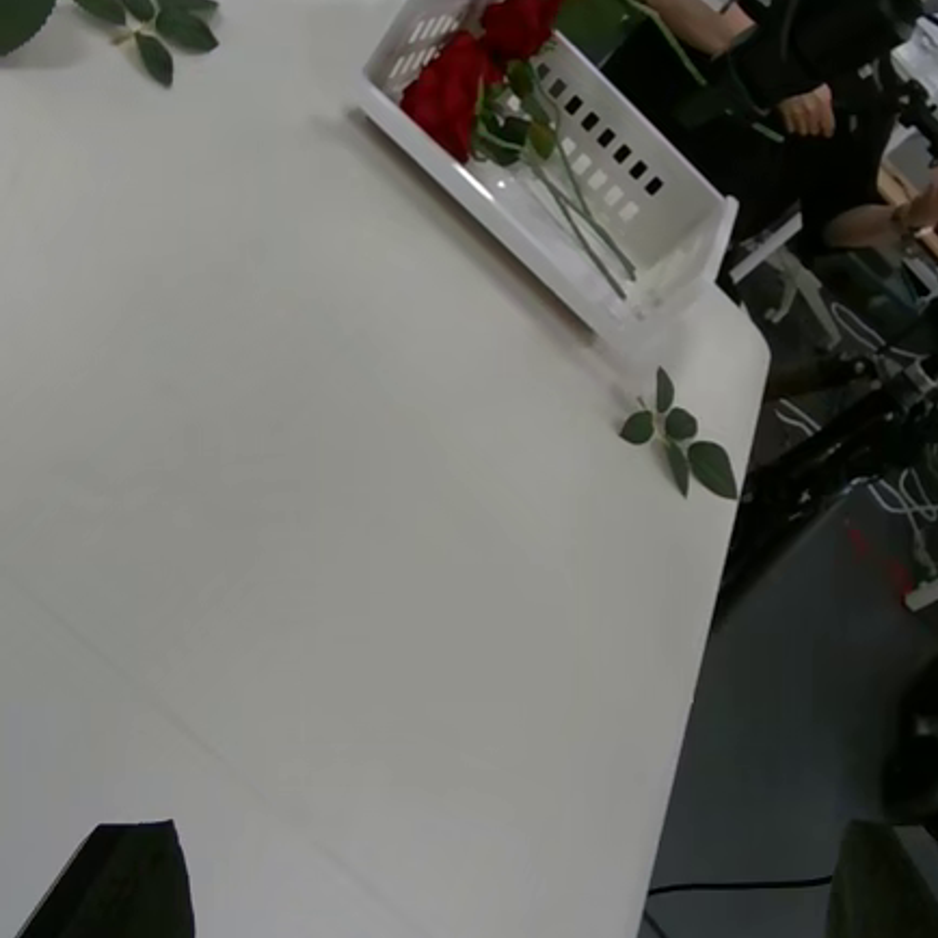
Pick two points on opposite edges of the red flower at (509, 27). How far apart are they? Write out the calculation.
Physical size ≈ 6.9 cm
Edges: (485, 32), (553, 20)
Apparent size = √((553 − 485)² + (32 − 20)²) = 69 px
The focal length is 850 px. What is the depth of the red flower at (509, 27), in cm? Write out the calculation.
Distance from the camera = focal length × physical size / apparent size = 850 × 6.9 / 69 = 85.0 cm
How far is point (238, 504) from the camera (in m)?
0.448
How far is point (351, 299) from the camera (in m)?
0.606
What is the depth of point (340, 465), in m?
0.510
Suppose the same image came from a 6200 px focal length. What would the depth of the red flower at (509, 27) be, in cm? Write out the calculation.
Distance from the camera = focal length × physical size / apparent size = 6200 × 6.9 / 69 = 620.0 cm
